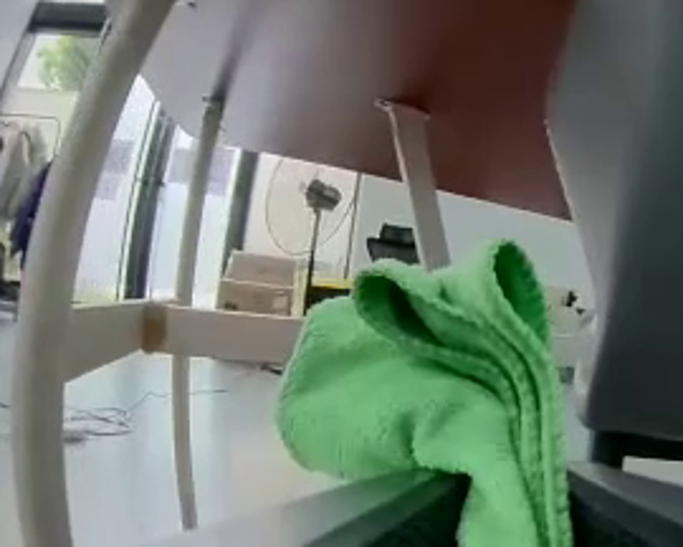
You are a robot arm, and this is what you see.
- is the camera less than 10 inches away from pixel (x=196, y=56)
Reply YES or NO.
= NO
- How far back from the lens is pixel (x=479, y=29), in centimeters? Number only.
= 29.3
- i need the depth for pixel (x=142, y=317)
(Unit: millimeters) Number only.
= 420
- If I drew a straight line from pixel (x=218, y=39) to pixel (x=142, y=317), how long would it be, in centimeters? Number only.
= 29.8
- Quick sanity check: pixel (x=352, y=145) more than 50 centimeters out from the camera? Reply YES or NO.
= YES
